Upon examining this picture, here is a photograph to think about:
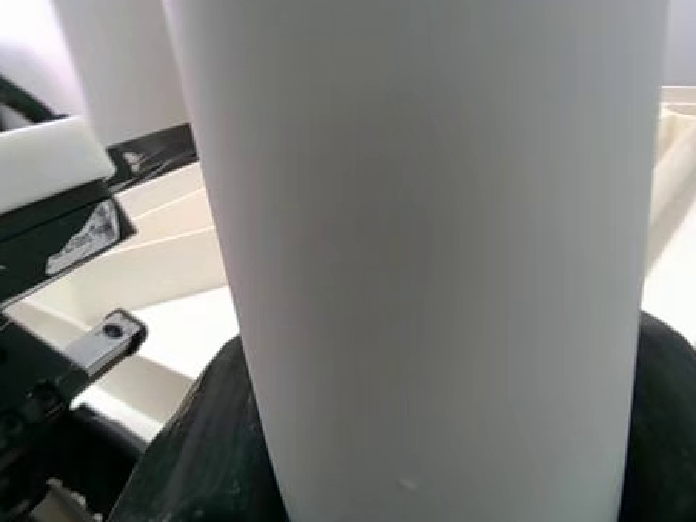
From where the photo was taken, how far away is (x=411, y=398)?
53mm

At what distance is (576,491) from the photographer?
55mm

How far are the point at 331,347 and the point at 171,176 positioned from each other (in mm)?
410

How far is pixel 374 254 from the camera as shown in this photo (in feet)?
0.168

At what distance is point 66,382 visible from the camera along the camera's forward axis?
0.431 ft

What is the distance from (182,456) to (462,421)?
0.027 m

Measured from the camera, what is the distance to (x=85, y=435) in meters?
0.145

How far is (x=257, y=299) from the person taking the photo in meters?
0.055

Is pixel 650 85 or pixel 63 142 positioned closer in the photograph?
pixel 650 85

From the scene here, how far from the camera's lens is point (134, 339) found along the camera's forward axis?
0.163 metres

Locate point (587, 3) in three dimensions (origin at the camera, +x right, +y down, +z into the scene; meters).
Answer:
(0.019, -0.020, 0.048)

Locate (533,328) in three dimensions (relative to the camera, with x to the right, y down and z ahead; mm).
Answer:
(16, 6, 52)

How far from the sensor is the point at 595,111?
0.168ft

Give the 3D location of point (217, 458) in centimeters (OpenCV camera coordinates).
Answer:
(-1.2, 1.9, 5.9)

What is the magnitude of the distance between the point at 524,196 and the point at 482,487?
2.6 cm

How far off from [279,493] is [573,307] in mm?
34

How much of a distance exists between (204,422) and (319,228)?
25 millimetres

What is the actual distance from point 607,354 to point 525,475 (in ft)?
0.042

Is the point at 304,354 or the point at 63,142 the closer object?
the point at 304,354

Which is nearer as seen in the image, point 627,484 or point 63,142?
point 627,484

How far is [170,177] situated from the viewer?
43.7 cm
